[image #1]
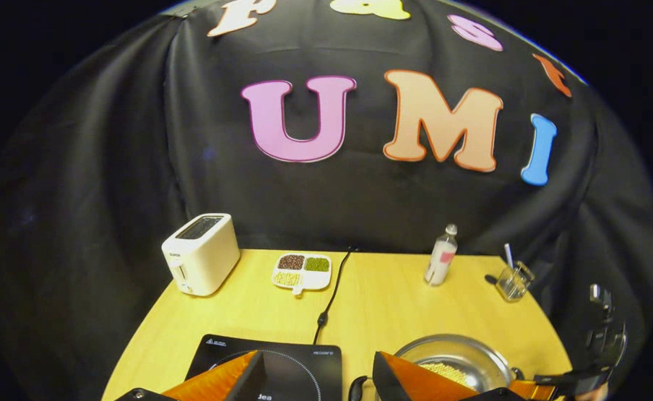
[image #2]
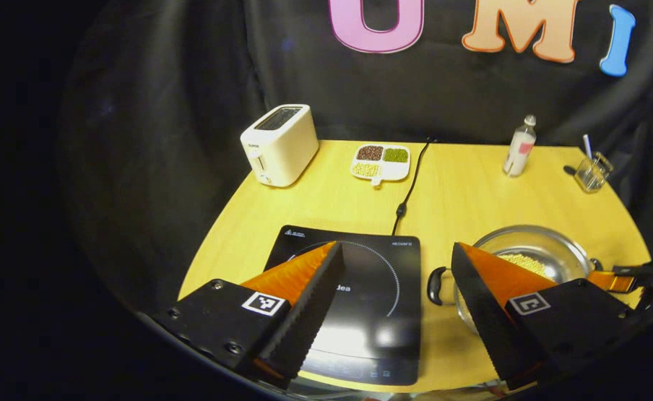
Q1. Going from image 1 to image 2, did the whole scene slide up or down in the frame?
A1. Up

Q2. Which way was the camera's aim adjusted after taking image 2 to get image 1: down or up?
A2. Up

